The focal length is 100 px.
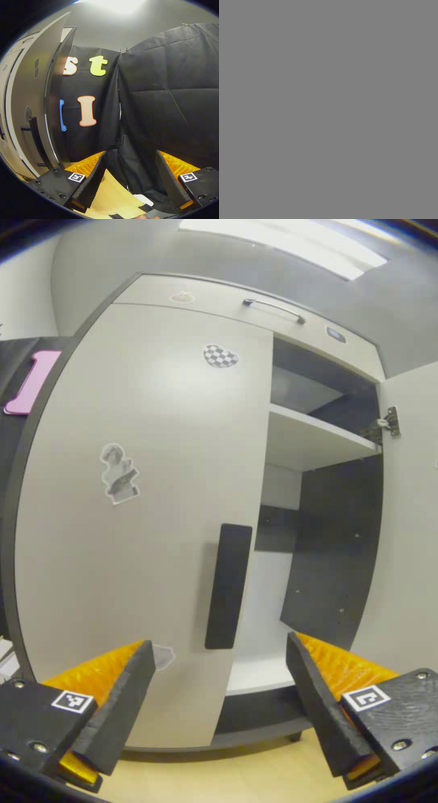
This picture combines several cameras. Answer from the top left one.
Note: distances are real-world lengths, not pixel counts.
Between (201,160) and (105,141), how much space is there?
0.800 m

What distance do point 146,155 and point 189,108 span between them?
537 mm

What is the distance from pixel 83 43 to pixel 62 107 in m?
0.776

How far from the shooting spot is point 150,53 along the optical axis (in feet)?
1.803

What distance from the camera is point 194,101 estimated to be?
0.305 metres

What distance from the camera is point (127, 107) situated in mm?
812

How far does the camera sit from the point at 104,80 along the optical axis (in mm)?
901

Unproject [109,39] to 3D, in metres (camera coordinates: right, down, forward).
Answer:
(-0.068, -0.972, 0.911)

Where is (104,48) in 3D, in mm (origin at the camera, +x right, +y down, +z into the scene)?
(-109, -785, 918)

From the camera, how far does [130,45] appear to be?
92.3 cm

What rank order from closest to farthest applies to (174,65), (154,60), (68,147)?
1. (174,65)
2. (154,60)
3. (68,147)

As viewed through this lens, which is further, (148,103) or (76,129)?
(76,129)

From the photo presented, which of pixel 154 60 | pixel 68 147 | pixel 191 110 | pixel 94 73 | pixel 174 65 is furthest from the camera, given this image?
pixel 94 73

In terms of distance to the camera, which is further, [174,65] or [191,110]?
[174,65]

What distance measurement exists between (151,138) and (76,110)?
62.1 cm

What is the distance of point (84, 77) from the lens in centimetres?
81.6

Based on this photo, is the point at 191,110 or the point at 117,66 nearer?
the point at 191,110

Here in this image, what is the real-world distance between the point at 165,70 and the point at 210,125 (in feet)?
1.368

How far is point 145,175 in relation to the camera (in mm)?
665

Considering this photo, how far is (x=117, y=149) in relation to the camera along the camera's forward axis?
0.895 meters

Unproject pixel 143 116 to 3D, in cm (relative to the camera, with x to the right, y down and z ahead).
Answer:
(22.7, 5.3, 62.3)

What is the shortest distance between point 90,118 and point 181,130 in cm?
69.4

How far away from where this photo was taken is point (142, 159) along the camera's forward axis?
2.286 feet
